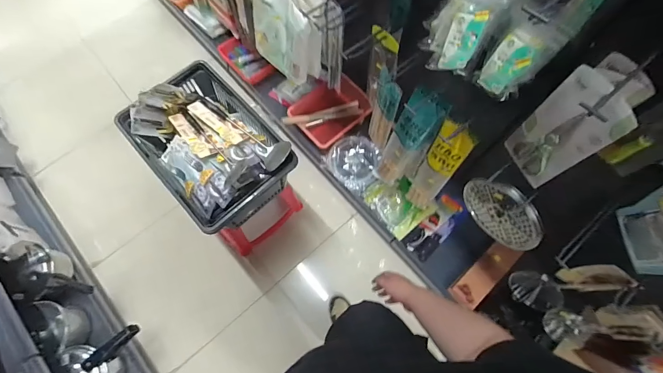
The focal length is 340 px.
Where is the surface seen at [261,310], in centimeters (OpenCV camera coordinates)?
(-29.1, 51.4, 141.3)

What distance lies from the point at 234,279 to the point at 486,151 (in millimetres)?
1210

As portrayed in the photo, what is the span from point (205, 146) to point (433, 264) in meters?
0.931

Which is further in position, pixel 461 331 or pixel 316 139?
pixel 316 139

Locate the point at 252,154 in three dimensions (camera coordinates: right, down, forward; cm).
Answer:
(-21.6, -8.8, 92.5)

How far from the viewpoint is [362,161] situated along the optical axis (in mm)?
1474

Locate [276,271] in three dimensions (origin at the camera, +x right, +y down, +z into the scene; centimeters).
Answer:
(-23.0, 35.5, 142.6)

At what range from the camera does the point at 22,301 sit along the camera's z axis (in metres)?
1.151

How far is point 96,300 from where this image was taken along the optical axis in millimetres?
1271

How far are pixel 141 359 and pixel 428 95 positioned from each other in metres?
1.327

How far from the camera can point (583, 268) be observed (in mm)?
787

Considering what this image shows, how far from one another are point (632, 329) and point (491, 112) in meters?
0.650

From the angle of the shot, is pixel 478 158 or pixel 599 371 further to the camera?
pixel 478 158

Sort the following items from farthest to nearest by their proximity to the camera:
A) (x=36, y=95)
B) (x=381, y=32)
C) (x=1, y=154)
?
(x=36, y=95), (x=1, y=154), (x=381, y=32)

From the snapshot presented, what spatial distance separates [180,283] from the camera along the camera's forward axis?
1.583m

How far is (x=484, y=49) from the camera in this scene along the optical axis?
576 mm

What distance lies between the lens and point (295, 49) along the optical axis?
3.491ft

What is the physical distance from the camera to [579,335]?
881 mm

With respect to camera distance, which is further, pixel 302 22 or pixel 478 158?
pixel 478 158

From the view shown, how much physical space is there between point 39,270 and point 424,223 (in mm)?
1427

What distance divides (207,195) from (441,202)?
3.007ft

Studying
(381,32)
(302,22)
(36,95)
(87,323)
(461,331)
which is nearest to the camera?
(461,331)

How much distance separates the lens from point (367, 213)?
1420mm
